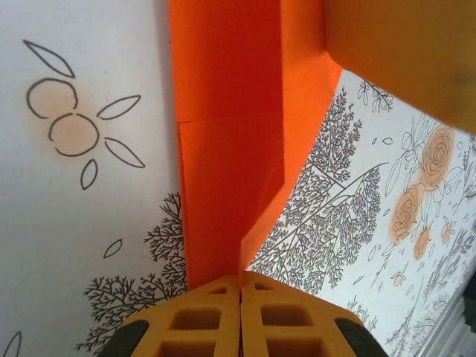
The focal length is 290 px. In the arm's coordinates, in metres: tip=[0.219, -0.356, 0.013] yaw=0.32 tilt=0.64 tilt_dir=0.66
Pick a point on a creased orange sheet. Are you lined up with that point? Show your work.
Creased orange sheet: pixel (256, 76)
Going straight down, the gripper lands at: (232, 281)
Gap right in the picture ≈ 0.003 m
Gap up in the picture ≈ 0.064 m
Picture right, in the arm's axes = (cos(yaw), sin(yaw)) = (cos(0.32), sin(0.32)) = (0.949, 0.315)
Picture up, in the arm's axes = (-sin(yaw), cos(yaw)) = (-0.315, 0.949)
Move = gap right · picture right + gap up · picture up = 0.003 · (0.949, 0.315) + 0.064 · (-0.315, 0.949) = (-0.017, 0.062) m
New position = tip + move = (0.219, -0.356) + (-0.017, 0.062) = (0.202, -0.294) m
Distance to move = √((-0.017)² + 0.062²) = 0.064 m
Lined up (within 0.02 m)? 0.064 ≥ 0.02, so no
